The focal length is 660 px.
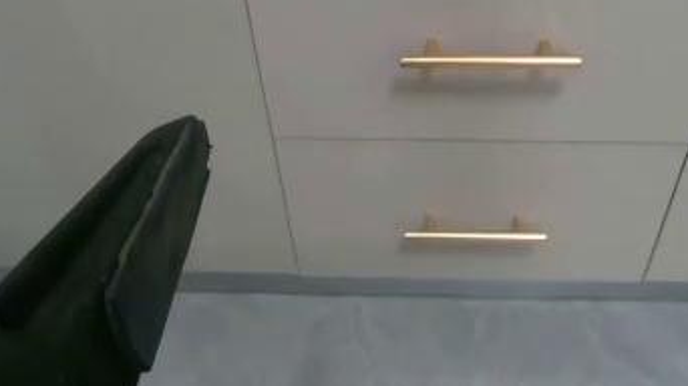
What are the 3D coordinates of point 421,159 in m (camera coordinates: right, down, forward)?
(0.084, -0.036, 0.705)

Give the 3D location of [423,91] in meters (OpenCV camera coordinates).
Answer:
(0.078, -0.100, 0.634)

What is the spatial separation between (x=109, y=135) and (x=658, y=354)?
0.68 meters

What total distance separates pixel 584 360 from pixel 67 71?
65.5 cm

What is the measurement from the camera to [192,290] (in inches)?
36.33

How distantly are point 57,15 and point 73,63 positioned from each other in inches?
2.24

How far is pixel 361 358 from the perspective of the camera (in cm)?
81.2

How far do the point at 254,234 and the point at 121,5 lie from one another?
0.34 metres

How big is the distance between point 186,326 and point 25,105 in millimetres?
343

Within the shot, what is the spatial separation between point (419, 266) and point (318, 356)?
0.557 feet

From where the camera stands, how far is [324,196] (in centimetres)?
76.7

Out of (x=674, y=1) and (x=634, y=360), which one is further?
(x=634, y=360)

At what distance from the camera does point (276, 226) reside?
82.2 cm

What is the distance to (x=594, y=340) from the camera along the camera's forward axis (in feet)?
2.58

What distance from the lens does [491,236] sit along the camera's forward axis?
2.534ft

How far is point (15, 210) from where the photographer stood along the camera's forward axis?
857mm

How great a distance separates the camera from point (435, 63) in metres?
0.59

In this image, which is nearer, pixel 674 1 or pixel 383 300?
pixel 674 1

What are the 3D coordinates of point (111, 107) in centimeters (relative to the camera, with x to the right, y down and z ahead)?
(-24.0, -9.0, 70.1)

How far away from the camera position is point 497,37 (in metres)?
0.58
